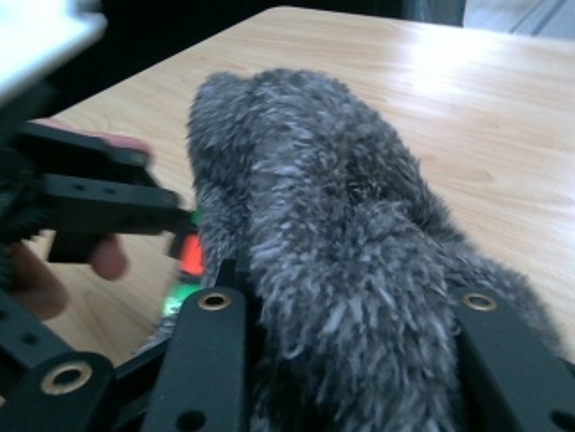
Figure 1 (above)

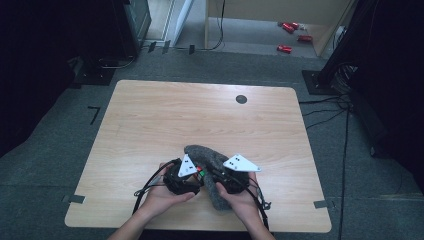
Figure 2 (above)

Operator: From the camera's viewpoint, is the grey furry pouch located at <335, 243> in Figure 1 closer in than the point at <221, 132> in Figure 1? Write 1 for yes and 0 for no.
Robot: 1
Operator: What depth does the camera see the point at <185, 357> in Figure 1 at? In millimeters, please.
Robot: 60
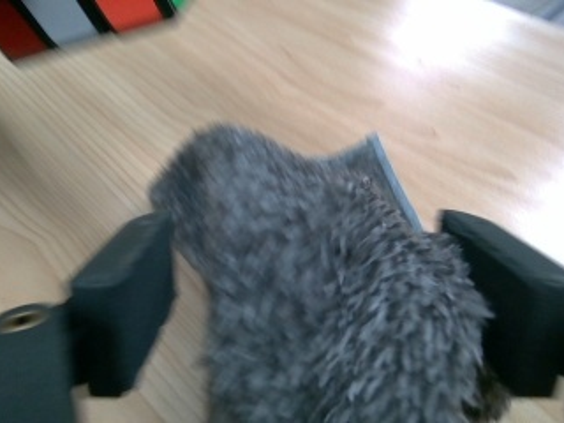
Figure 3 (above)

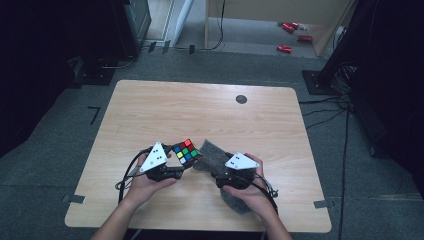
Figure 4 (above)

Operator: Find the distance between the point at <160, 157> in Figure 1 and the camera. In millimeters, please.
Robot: 341
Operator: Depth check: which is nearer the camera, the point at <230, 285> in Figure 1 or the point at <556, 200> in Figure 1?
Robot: point at <230, 285> in Figure 1
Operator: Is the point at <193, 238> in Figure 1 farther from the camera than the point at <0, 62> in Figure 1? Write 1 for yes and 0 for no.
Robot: 1
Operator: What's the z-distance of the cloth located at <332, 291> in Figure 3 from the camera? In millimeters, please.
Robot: 84
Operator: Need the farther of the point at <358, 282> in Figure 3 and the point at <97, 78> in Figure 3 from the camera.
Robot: point at <97, 78> in Figure 3
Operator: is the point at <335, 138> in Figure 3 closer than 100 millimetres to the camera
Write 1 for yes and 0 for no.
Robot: 0
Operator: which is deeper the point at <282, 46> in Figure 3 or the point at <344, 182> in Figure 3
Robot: point at <282, 46> in Figure 3
